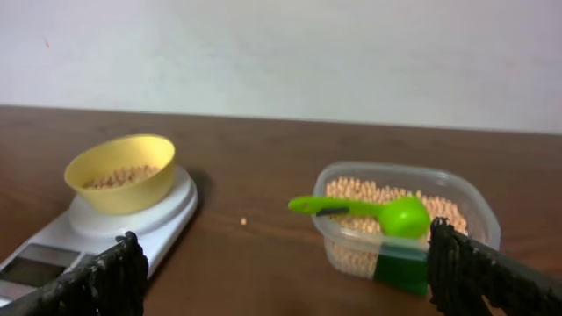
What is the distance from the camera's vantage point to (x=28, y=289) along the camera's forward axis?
0.264 metres

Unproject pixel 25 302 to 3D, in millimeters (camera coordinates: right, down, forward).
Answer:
(-54, 31, 60)

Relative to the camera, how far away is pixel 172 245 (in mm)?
327

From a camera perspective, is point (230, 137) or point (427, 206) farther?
point (230, 137)

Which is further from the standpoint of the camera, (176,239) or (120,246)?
(176,239)

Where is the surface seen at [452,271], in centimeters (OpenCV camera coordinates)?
(4.9, 3.3, 8.0)

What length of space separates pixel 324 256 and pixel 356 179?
0.093 m

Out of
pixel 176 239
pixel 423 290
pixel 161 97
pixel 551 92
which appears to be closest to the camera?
pixel 423 290

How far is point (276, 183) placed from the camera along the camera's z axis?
42.7cm

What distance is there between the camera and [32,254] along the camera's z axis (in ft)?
0.968

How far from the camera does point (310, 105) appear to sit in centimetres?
60.6

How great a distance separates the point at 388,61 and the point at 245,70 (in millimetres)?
283

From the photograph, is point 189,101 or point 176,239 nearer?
point 176,239

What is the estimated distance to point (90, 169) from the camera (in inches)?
13.76

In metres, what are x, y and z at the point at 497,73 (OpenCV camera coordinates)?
(0.393, -0.149, 0.506)

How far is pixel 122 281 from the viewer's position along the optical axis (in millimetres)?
79

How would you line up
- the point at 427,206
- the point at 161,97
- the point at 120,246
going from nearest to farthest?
1. the point at 120,246
2. the point at 427,206
3. the point at 161,97

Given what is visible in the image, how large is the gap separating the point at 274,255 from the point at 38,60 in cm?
77.4

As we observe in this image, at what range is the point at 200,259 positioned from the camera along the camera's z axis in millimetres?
309

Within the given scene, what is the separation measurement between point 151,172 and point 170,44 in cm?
35.1

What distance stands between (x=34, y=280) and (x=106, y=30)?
0.542 m

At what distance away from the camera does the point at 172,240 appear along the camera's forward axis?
31.4 cm

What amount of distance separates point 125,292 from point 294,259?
24.3 centimetres
